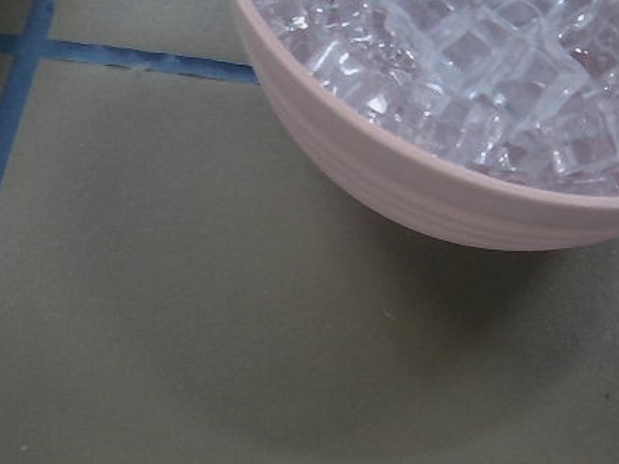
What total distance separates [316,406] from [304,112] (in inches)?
4.04

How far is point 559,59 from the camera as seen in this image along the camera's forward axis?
0.721 feet

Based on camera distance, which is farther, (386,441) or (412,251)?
(412,251)

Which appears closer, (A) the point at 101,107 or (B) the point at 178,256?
(B) the point at 178,256

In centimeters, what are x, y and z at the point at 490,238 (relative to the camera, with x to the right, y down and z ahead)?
(5.3, 0.2, 19.7)

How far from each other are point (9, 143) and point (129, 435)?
12.0cm

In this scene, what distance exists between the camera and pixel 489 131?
0.690ft

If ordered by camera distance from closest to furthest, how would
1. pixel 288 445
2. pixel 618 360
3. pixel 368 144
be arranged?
pixel 368 144 → pixel 288 445 → pixel 618 360

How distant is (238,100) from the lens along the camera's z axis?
28.2 cm

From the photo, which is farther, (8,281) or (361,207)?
(361,207)

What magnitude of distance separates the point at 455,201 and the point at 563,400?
107 millimetres

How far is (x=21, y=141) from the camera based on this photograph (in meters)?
0.265

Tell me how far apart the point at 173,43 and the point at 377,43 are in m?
0.106

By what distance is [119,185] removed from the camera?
260 mm

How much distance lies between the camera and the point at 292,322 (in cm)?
24.3

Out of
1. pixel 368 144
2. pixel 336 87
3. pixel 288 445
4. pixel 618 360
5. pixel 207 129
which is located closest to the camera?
pixel 368 144

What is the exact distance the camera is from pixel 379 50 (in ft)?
0.726

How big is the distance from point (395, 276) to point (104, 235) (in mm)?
106

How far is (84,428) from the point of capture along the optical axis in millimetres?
221

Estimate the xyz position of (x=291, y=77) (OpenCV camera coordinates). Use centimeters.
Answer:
(-0.5, -3.9, 17.3)

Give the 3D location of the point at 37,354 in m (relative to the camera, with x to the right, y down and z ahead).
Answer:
(-0.089, 0.040, 0.231)

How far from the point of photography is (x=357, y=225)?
10.30 inches

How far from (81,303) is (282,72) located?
115 mm
